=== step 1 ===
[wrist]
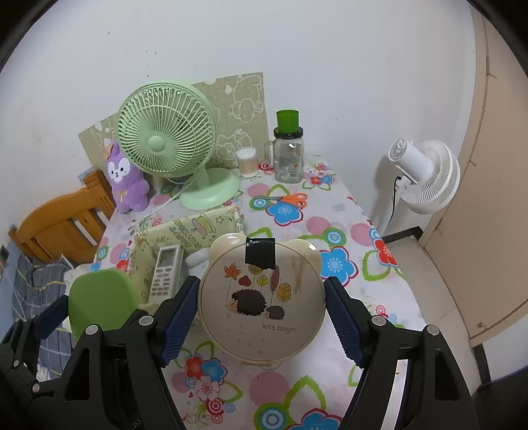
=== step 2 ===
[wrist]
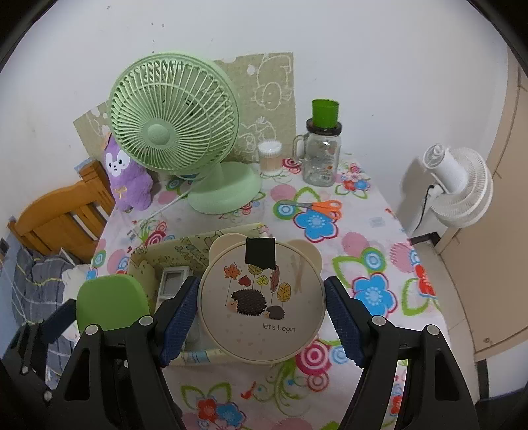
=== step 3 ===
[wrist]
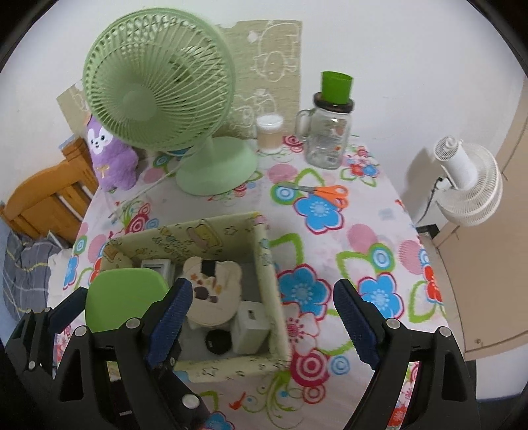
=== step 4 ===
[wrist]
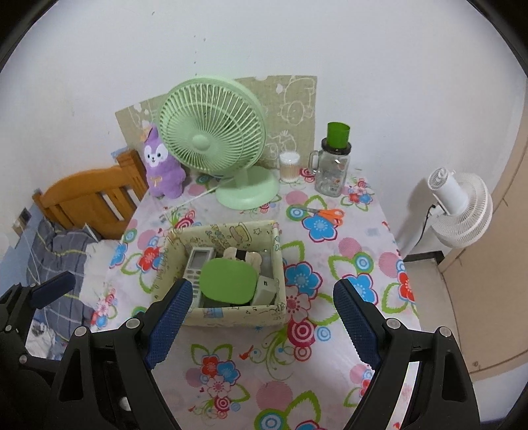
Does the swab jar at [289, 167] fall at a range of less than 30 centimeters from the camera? No
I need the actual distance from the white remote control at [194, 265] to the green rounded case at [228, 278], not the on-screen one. 7.1 centimeters
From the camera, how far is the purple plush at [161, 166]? 49.4 centimeters
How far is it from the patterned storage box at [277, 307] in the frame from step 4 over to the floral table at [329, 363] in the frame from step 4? 15.1 centimeters
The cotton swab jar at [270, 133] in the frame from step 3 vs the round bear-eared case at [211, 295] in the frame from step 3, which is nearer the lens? The round bear-eared case
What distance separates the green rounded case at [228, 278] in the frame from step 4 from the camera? 31.9 centimeters
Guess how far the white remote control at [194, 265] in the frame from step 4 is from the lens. 34.4 centimeters
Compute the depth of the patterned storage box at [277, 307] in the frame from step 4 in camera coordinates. 24.5 centimeters
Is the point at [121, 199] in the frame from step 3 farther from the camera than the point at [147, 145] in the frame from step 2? Yes
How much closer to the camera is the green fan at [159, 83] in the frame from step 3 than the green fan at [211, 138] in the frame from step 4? 16.5 centimeters
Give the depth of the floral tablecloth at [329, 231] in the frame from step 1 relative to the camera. 40.3 centimeters
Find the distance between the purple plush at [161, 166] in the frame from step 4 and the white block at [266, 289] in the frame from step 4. 43.3 centimeters
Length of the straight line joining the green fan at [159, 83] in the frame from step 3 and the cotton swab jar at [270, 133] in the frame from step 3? 25.5 centimeters
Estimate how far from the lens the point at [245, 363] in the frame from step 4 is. 27.7 centimeters
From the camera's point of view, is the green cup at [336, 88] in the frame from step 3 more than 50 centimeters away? No
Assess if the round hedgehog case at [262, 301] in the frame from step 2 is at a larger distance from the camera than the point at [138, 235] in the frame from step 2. No
